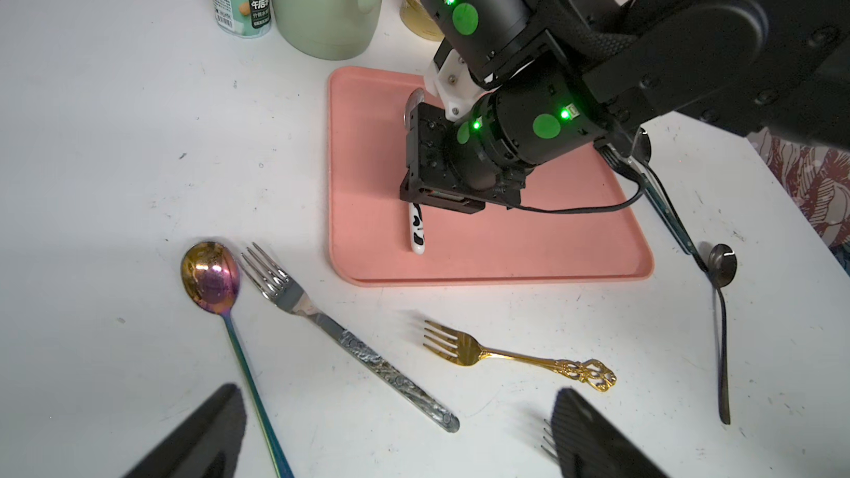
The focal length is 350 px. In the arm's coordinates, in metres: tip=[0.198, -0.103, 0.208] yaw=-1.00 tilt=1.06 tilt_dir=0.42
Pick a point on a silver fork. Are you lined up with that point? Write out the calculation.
Silver fork: pixel (278, 286)
Going straight down, the gripper lands at: (329, 427)
Offset right in the image ≈ -0.054 m
Offset up in the image ≈ 0.096 m
Image right, in the arm's axes = (cos(yaw), sin(yaw)) = (cos(-1.00), sin(-1.00)) = (0.540, -0.841)
Image up, in the arm's axes = (-sin(yaw), cos(yaw)) = (0.841, 0.540)
Move = offset right · image right + offset up · image up = -0.054 · (0.540, -0.841) + 0.096 · (0.841, 0.540) = (0.052, 0.097) m
Target = tip + move = (0.198, -0.103) + (0.052, 0.097) = (0.250, -0.006) m
Length of the move = √(0.052² + 0.097²) = 0.110 m
Lined up (within 0.02 m)? 0.110 ≥ 0.02, so no
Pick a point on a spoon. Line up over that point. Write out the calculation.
Spoon: pixel (208, 269)
Going straight down, the gripper lands at: (329, 427)
Offset right in the image ≈ -0.105 m
Offset up in the image ≈ 0.097 m
Image right, in the arm's axes = (cos(yaw), sin(yaw)) = (cos(-1.00), sin(-1.00)) = (0.540, -0.841)
Image up, in the arm's axes = (-sin(yaw), cos(yaw)) = (0.841, 0.540)
Move = offset right · image right + offset up · image up = -0.105 · (0.540, -0.841) + 0.097 · (0.841, 0.540) = (0.025, 0.141) m
Target = tip + move = (0.198, -0.103) + (0.025, 0.141) = (0.223, 0.038) m
Length of the move = √(0.025² + 0.141²) = 0.143 m
Already lined up (within 0.02 m)? 0.143 ≥ 0.02, so no
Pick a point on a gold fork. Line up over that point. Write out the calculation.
Gold fork: pixel (461, 351)
Going straight down, the gripper lands at: (329, 427)
Offset right in the image ≈ 0.110 m
Offset up in the image ≈ 0.055 m
Image right, in the arm's axes = (cos(yaw), sin(yaw)) = (cos(-1.00), sin(-1.00)) = (0.540, -0.841)
Image up, in the arm's axes = (-sin(yaw), cos(yaw)) = (0.841, 0.540)
Move = offset right · image right + offset up · image up = 0.110 · (0.540, -0.841) + 0.055 · (0.841, 0.540) = (0.106, -0.063) m
Target = tip + move = (0.198, -0.103) + (0.106, -0.063) = (0.304, -0.166) m
Length of the move = √(0.106² + (-0.063)²) = 0.123 m
Already lined up (within 0.02 m)? 0.123 ≥ 0.02, so no
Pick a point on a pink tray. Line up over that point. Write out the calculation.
Pink tray: pixel (499, 245)
Going straight down, the gripper lands at: (329, 427)
Offset right in the image ≈ 0.164 m
Offset up in the image ≈ 0.160 m
Image right, in the arm's axes = (cos(yaw), sin(yaw)) = (cos(-1.00), sin(-1.00)) = (0.540, -0.841)
Image up, in the arm's axes = (-sin(yaw), cos(yaw)) = (0.841, 0.540)
Move = offset right · image right + offset up · image up = 0.164 · (0.540, -0.841) + 0.160 · (0.841, 0.540) = (0.223, -0.052) m
Target = tip + move = (0.198, -0.103) + (0.223, -0.052) = (0.421, -0.155) m
Length of the move = √(0.223² + (-0.052)²) = 0.229 m
Already lined up (within 0.02 m)? 0.229 ≥ 0.02, so no
